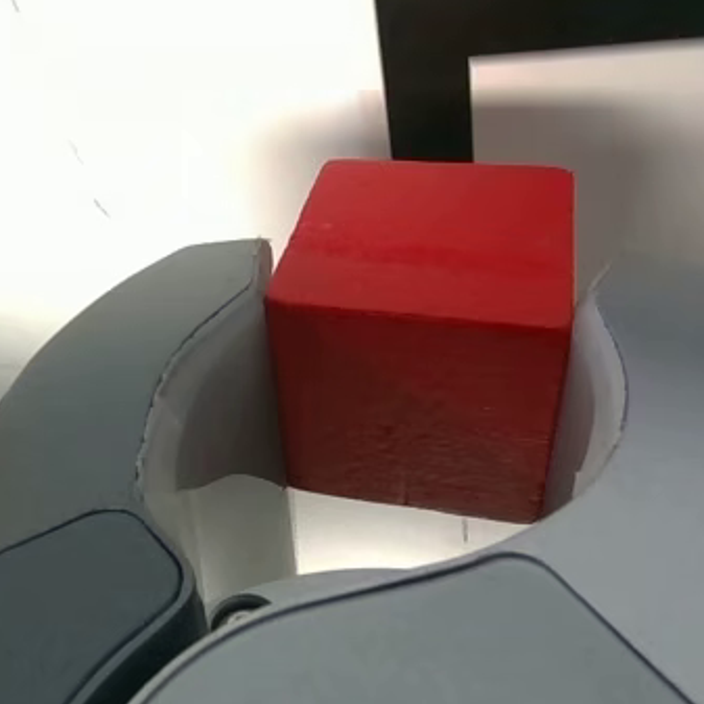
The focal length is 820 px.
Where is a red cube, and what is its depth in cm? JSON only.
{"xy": [418, 301], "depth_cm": 10.5}
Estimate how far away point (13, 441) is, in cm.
8.5
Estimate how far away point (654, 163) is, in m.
0.172
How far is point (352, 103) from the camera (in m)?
0.178
